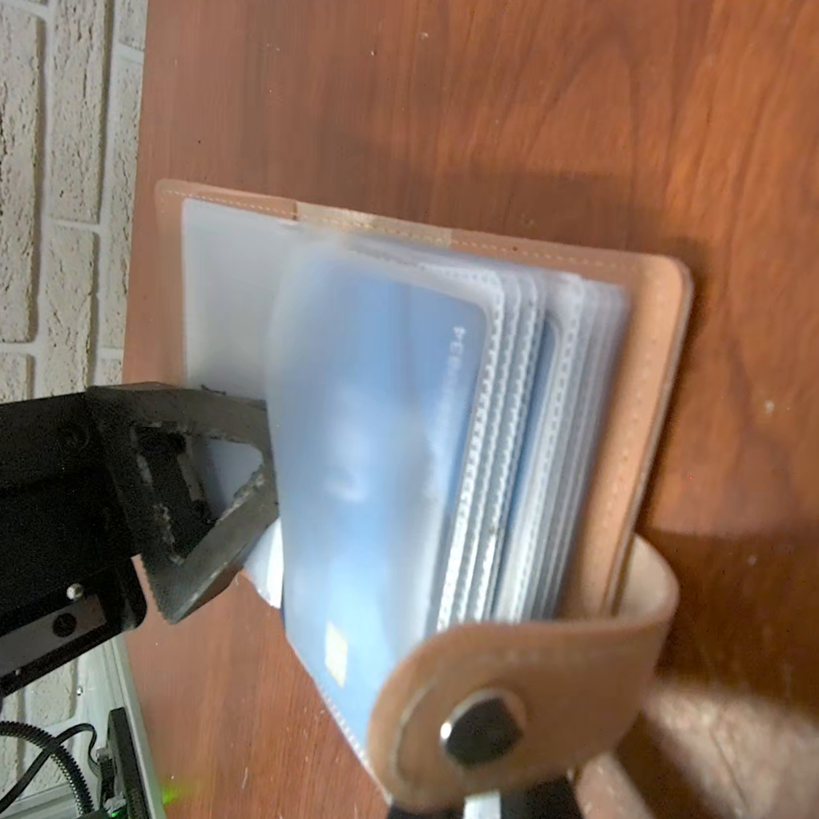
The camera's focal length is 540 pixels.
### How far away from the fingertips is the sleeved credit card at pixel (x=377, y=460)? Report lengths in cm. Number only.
4.5

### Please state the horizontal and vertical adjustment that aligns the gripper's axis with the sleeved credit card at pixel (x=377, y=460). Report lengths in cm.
left by 2.0 and up by 3.6

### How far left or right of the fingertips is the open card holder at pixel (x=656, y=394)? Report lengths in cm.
right by 2.5

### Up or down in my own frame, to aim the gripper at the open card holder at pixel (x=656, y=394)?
up

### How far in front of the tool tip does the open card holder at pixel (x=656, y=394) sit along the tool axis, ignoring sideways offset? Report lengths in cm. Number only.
1.1

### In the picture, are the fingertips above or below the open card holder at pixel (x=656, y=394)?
below

